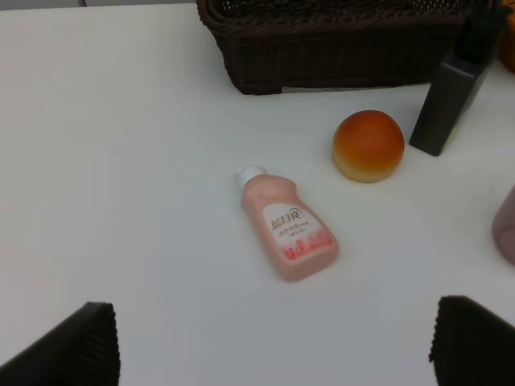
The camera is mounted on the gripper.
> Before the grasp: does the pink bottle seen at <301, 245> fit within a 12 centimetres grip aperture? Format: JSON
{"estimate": true}
